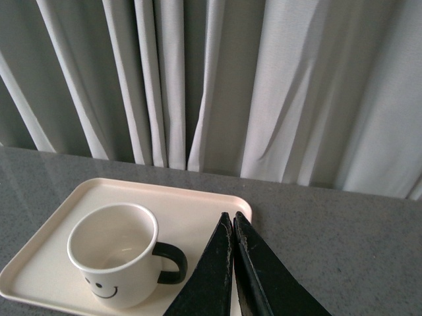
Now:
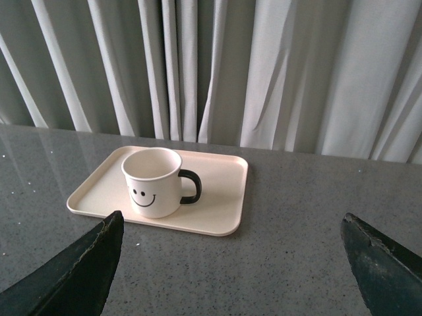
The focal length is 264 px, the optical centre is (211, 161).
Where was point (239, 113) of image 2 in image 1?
[240, 136]
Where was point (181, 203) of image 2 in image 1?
[159, 282]
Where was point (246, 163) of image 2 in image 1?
[250, 207]
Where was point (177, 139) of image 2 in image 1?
[161, 165]
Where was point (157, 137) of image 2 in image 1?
[136, 162]
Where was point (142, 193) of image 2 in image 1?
[98, 285]
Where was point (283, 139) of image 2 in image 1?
[296, 170]
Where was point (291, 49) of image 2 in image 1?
[317, 60]
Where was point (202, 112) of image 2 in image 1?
[192, 134]
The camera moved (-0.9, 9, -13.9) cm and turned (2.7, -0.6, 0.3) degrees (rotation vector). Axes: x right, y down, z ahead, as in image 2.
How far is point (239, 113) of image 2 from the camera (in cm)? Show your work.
Match in image 1: (240, 136)
Lens distortion: small
Corrected for the turn = (240, 136) rotated by (-2.7, 0.6, -0.3) degrees = (243, 148)
Shift in y = 148 - 113 = 35 px
Pixels from centre = 148 - 161 = -13 px
Depth = (focal length * move down - pixels from centre * move ahead) / shift = (264 * 9 - (-13) * (-13.9)) / 35 = (2376 - 180.7) / 35 = 2195.3 / 35 = 62.7 cm
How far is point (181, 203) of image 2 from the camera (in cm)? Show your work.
Match in image 1: (159, 282)
Lens distortion: small
Corrected for the turn = (159, 282) rotated by (-2.7, 0.6, -0.3) degrees = (161, 297)
Shift in y = 297 - 203 = 94 px
Pixels from centre = 297 - 161 = 136 px
Depth = (focal length * move down - pixels from centre * move ahead) / shift = (264 * 9 - 136 * (-13.9)) / 94 = (2376 - (-1890.4)) / 94 = 4266.4 / 94 = 45.4 cm
